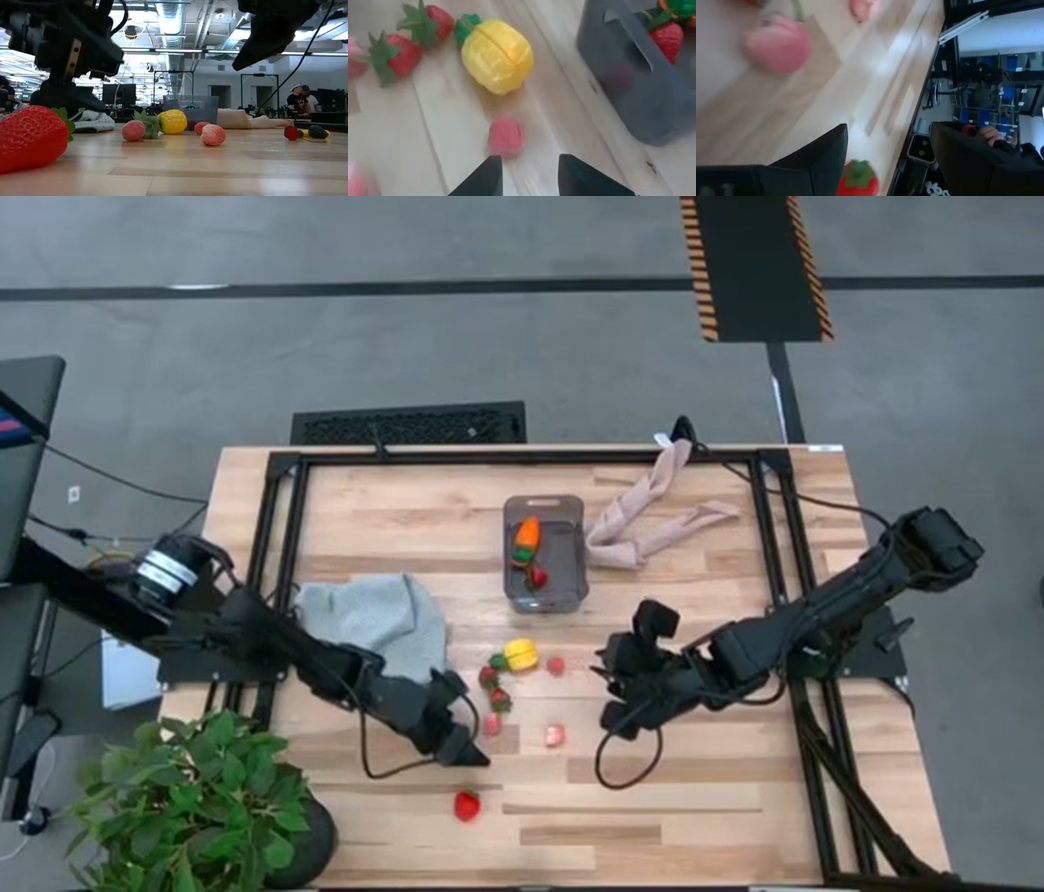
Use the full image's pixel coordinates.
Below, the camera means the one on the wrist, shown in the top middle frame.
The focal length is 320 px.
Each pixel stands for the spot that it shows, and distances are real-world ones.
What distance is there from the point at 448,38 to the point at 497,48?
0.235ft

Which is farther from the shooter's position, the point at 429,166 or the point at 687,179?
the point at 687,179

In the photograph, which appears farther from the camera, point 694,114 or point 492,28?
point 492,28

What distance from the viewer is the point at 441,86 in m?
0.256

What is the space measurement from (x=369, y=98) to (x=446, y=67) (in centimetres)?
6.6

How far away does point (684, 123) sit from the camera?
0.218 m

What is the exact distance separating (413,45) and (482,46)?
0.195 ft

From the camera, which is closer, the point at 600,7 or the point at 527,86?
the point at 600,7

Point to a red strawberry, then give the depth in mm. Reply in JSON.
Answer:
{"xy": [667, 41], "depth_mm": 275}

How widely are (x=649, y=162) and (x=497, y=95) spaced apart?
127mm

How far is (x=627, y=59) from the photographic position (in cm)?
23.0

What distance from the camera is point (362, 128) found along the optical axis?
23.0 centimetres

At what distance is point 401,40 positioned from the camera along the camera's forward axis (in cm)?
23.8

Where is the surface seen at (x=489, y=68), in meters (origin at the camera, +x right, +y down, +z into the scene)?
(-0.023, -0.021, 0.227)

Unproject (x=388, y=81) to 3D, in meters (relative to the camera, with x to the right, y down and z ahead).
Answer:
(-0.105, -0.013, 0.248)

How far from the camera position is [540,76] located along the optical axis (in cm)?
27.3

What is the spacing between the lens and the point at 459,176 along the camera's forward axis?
223 millimetres

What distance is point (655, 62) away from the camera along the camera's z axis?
203 mm
